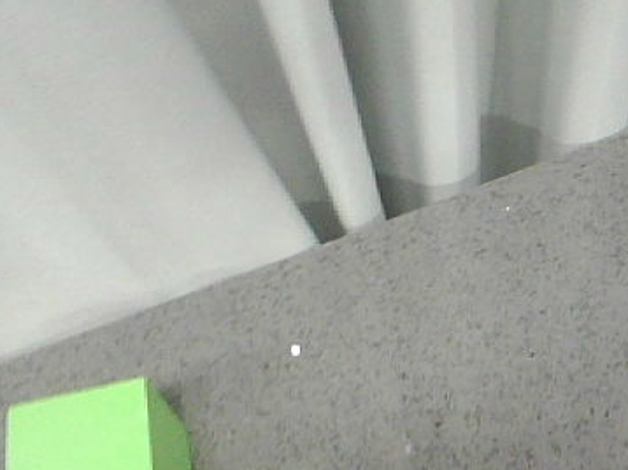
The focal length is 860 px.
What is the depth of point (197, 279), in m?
0.46
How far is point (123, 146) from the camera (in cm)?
37.1
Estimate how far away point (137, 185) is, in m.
0.39
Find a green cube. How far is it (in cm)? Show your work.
Pixel: (93, 455)
Edge pixels: (7, 468), (190, 463)
Apparent size = √((190 - 7)² + (468 - 463)²) = 183 px
True size ≈ 7.7 cm
Distance = focal length × true size / apparent size = 860 × 7.7 / 183 = 36.2 cm
